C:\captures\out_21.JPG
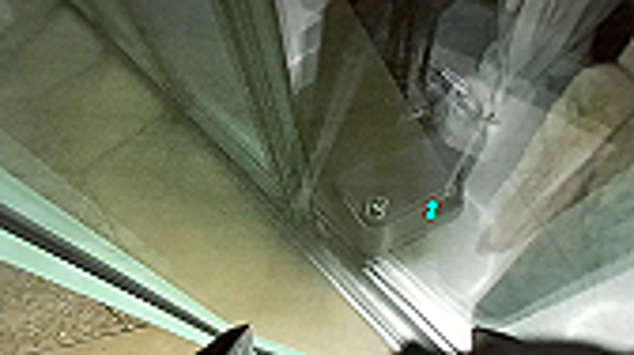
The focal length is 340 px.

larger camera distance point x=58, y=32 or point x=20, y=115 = Point x=58, y=32
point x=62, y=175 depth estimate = 22.9 cm
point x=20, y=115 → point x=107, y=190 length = 7.8 cm
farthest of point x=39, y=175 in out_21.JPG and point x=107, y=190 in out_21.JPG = Point x=107, y=190 in out_21.JPG
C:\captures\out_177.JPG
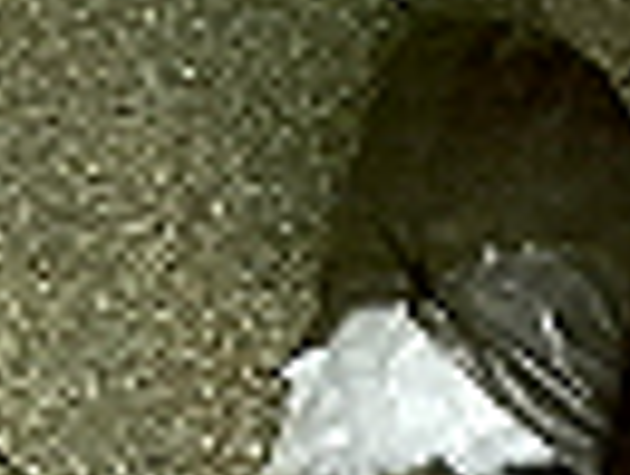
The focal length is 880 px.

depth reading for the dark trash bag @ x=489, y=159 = 60.2 cm
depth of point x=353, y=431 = 66.2 cm
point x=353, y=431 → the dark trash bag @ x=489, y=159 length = 22.2 cm
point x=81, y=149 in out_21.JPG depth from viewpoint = 23.9 cm
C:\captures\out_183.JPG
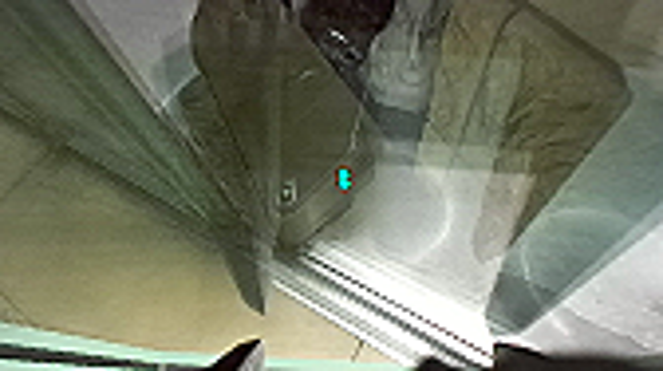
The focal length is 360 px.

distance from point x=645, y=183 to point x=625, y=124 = 3.5 cm
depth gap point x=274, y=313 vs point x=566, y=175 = 98.5 cm
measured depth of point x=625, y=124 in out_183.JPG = 19.8 cm
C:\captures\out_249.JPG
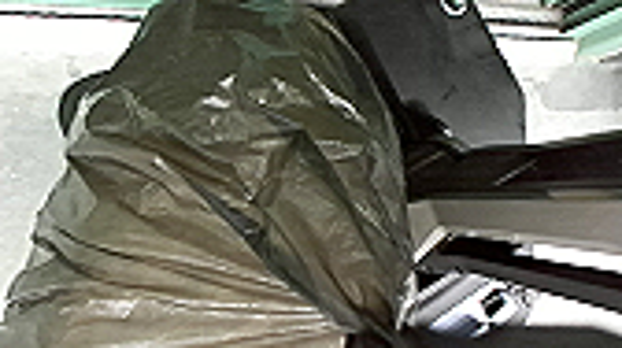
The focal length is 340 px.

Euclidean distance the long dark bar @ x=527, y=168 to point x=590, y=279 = 10.3 cm
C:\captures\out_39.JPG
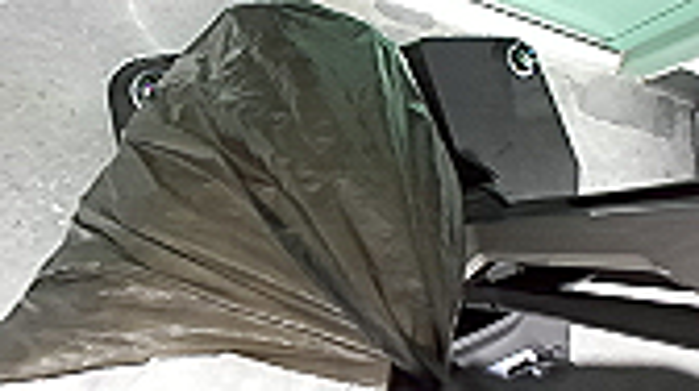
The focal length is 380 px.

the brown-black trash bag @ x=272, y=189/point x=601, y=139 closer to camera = The brown-black trash bag @ x=272, y=189
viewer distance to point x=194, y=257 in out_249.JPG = 13.5 cm
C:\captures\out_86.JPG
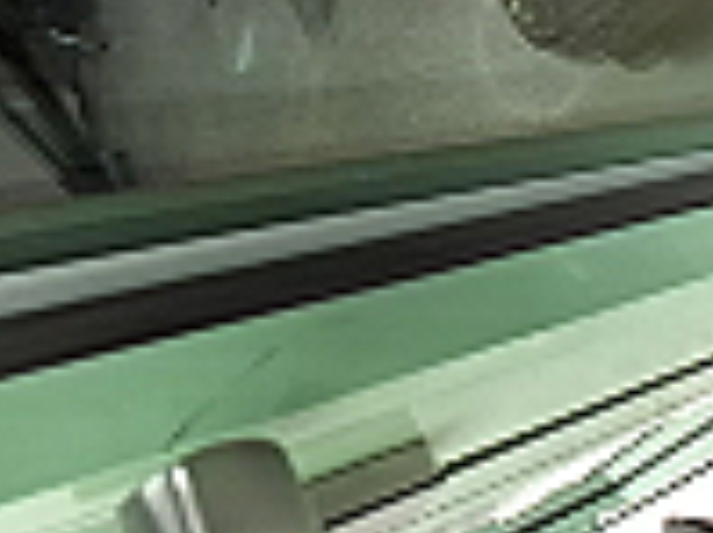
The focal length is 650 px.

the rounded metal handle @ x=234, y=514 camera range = 14.6 cm
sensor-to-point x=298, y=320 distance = 16.1 cm
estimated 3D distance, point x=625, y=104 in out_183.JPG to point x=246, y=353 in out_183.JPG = 22.8 cm
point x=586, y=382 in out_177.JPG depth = 56.0 cm
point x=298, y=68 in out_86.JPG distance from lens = 21.9 cm
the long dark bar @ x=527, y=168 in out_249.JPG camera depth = 27.1 cm
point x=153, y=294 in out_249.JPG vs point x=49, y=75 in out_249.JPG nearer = Point x=153, y=294 in out_249.JPG
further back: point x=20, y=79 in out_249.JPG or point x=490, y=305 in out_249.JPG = Point x=20, y=79 in out_249.JPG
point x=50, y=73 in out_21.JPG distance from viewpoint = 21.7 cm
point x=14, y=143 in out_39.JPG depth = 61.1 cm
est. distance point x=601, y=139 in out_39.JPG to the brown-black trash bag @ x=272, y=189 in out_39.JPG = 134.1 cm
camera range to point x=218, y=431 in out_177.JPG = 87.7 cm
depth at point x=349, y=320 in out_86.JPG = 16.8 cm
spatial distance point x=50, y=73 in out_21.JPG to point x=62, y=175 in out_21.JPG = 6.6 cm
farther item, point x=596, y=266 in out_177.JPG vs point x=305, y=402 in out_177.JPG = Point x=305, y=402 in out_177.JPG
